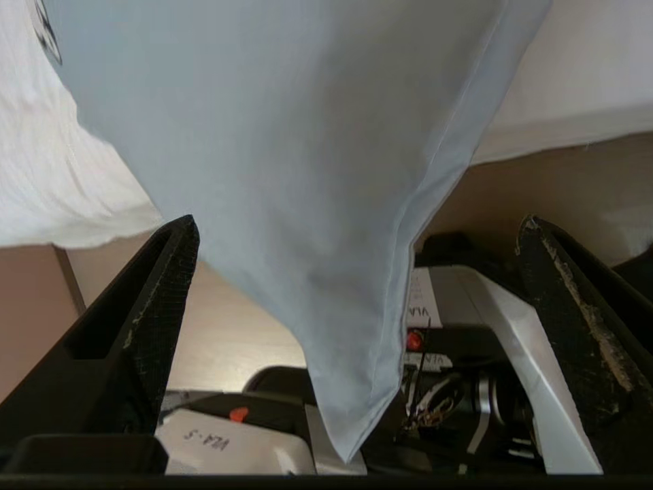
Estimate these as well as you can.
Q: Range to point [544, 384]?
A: 580 mm
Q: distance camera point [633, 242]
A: 669 mm
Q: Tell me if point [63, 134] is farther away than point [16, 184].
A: No
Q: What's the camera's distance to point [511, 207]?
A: 750 mm
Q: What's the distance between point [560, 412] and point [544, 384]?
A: 41 mm
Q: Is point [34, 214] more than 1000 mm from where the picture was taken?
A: No
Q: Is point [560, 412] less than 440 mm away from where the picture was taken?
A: No
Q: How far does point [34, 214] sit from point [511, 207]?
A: 774 mm
